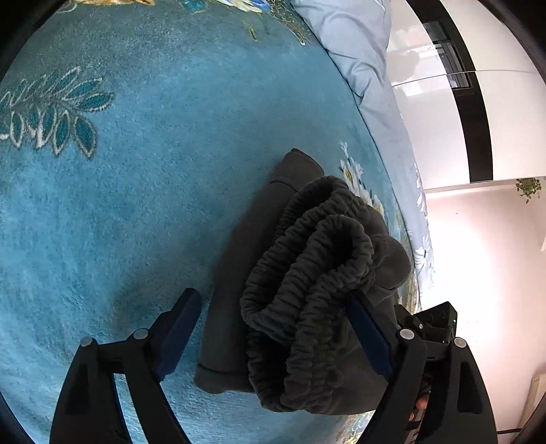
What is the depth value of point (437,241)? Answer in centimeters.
187.4 cm
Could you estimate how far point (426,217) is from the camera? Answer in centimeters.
66.2 cm
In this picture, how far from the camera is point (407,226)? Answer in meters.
0.598 m
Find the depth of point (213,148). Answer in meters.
0.142 m
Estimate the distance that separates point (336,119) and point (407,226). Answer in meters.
0.484 m
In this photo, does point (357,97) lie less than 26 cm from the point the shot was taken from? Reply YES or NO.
NO
